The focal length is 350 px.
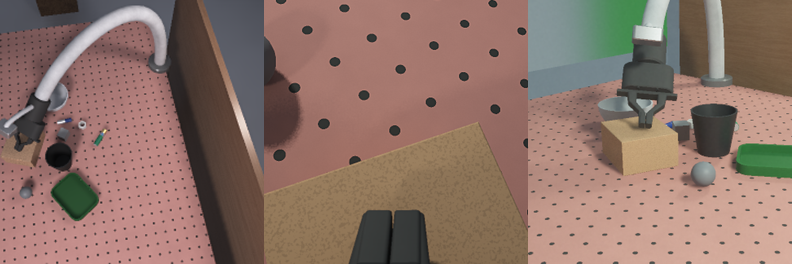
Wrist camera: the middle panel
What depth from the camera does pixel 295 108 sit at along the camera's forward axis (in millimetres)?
222

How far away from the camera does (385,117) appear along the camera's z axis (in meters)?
0.22

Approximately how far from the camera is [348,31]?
241mm

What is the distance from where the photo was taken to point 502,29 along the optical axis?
250 millimetres

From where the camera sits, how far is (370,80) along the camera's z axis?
231 mm

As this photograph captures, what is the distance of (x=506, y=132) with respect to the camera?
22.5 cm

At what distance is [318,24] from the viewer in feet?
0.79
